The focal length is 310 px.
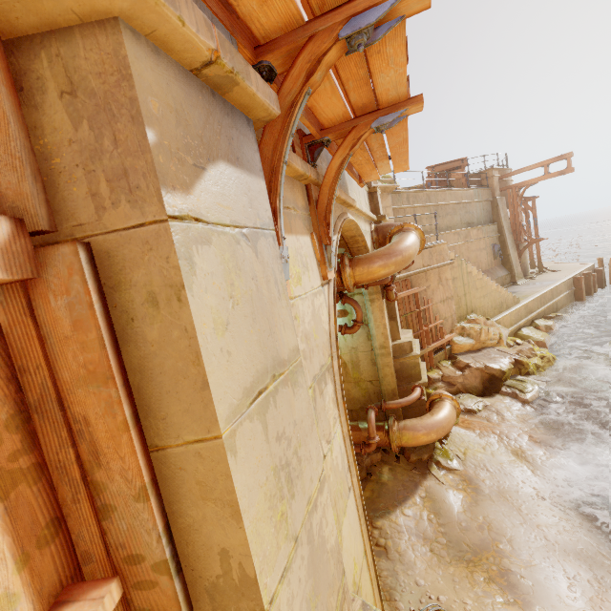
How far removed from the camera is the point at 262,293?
48.3 inches

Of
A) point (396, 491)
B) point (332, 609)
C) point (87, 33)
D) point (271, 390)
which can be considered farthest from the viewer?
point (396, 491)

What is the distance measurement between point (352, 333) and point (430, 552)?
12.3ft

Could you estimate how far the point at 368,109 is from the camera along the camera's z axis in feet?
7.78

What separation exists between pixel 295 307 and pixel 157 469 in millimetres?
1303

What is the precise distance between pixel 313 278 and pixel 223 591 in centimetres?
194

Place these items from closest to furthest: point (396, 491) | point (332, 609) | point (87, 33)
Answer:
point (87, 33) < point (332, 609) < point (396, 491)

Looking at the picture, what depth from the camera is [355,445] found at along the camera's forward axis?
624 centimetres

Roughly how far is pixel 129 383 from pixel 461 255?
696 inches

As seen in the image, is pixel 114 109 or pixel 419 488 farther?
pixel 419 488

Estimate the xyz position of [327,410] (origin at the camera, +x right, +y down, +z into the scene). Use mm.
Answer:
(175, 814, 2379)

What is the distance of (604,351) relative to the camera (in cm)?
1157

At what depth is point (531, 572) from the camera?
432 cm

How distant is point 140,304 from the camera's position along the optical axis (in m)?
0.83

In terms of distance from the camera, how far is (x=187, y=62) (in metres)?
0.94

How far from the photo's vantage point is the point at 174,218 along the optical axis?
83 centimetres

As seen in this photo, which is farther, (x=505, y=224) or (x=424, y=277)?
(x=505, y=224)

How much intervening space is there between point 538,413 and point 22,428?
1061 cm

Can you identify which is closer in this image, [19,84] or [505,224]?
[19,84]

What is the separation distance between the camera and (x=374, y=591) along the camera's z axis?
2.85 metres

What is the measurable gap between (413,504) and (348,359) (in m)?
2.94

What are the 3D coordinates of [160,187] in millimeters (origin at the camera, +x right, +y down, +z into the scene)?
(-377, -307, 795)

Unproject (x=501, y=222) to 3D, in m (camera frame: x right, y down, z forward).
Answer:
(11.61, -4.89, 18.08)
